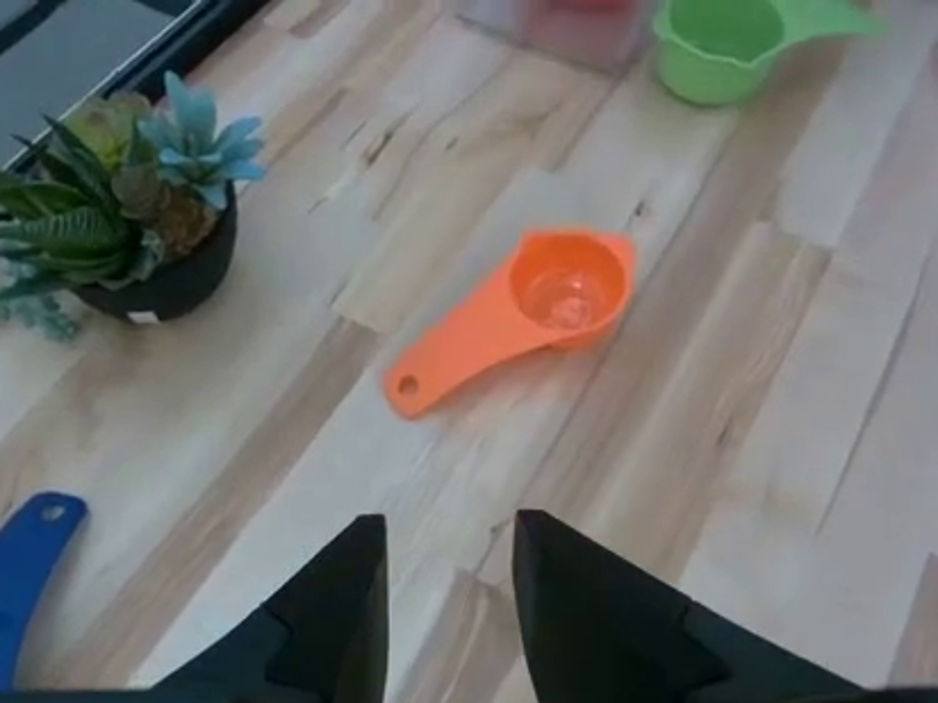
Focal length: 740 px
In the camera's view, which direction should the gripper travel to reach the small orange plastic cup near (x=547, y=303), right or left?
Right.
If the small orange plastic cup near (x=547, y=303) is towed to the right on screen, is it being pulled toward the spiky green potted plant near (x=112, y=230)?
No.
